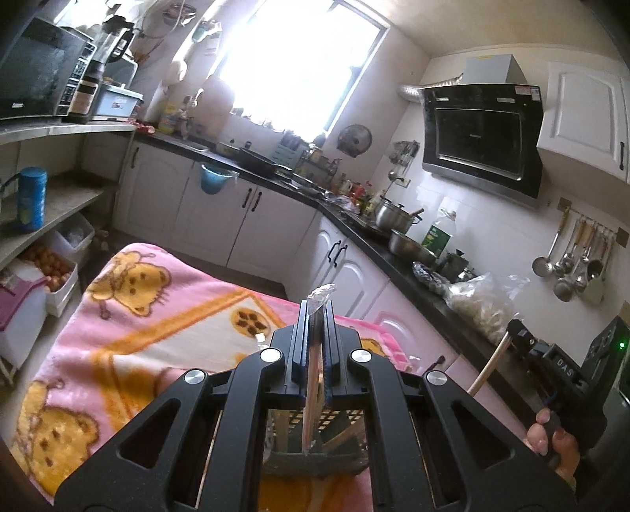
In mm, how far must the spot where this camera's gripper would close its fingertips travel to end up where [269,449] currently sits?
161

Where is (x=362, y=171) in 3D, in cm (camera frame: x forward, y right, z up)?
(205.4, 42.6, 70.4)

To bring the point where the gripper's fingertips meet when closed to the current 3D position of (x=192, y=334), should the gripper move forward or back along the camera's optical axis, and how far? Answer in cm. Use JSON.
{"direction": "forward", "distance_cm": 24.6}

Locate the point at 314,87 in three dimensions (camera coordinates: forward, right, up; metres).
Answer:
(1.744, 0.003, 1.404)

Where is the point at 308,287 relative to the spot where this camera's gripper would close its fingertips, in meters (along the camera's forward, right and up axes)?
(1.255, -0.036, -0.172)

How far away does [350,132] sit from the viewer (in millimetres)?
1878

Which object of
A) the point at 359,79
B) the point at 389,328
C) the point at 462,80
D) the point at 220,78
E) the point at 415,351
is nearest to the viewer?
the point at 415,351

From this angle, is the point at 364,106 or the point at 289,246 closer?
the point at 289,246

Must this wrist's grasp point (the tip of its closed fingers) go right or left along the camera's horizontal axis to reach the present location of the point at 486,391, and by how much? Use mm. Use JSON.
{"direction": "right", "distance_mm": 419}

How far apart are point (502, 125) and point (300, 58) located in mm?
1668

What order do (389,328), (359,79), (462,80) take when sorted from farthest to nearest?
(359,79) > (462,80) > (389,328)

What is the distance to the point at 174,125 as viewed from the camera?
1.38m

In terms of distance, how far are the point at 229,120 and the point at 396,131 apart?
4.834ft

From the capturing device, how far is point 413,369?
2.023ft

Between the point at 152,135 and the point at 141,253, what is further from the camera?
the point at 152,135

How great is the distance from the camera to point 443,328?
574 mm

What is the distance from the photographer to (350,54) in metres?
1.67

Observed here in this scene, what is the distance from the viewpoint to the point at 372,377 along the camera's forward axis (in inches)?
2.70

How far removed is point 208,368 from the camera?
333 mm

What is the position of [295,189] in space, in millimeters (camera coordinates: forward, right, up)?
(1510, -120, 394)

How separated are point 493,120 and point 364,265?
1.00 metres

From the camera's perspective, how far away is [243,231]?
146.4 cm

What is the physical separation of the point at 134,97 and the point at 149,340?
1258 mm

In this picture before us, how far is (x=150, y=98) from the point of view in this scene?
108.2 cm

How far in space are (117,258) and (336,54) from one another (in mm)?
2263

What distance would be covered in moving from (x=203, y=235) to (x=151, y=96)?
1.04 meters

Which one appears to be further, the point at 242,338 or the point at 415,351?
the point at 415,351
